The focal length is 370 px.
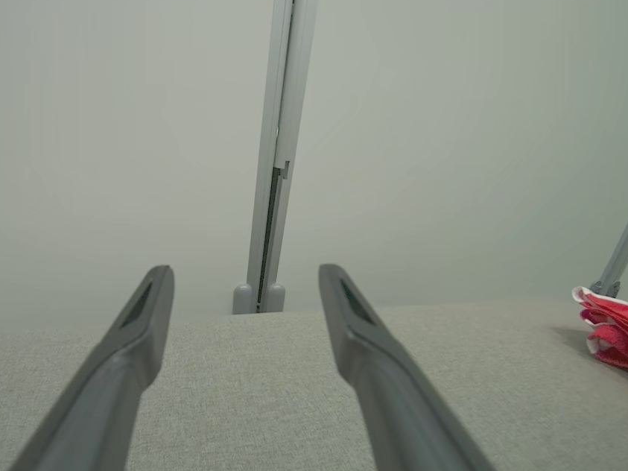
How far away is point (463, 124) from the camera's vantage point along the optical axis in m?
0.80

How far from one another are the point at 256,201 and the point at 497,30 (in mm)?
555

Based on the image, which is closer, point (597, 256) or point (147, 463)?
point (147, 463)

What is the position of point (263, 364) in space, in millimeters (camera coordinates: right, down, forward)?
(-49, 126, 349)

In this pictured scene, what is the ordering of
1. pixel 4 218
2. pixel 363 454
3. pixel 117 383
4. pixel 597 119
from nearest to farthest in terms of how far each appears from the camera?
pixel 117 383, pixel 363 454, pixel 4 218, pixel 597 119

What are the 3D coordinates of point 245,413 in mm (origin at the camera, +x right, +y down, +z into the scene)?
(-55, 144, 285)

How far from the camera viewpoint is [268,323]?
17.16 inches

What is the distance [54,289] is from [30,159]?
23.9 cm

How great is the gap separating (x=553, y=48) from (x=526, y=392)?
72.9 centimetres

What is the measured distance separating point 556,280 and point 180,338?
1.06m

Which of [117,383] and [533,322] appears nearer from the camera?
[117,383]

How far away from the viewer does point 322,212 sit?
2.496 feet

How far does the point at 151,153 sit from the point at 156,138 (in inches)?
1.10

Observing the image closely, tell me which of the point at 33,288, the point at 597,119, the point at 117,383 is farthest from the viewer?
the point at 597,119

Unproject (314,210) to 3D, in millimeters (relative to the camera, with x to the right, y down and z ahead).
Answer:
(-2, -51, 753)

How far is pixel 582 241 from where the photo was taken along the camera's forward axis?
1.05 metres

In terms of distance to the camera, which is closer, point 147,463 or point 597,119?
point 147,463

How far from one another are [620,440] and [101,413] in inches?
17.23

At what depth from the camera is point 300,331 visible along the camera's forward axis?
0.42 m

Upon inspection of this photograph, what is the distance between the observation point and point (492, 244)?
95.1cm

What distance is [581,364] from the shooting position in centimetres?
45.2

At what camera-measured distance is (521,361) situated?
43.5 cm

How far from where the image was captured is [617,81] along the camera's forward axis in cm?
89.2
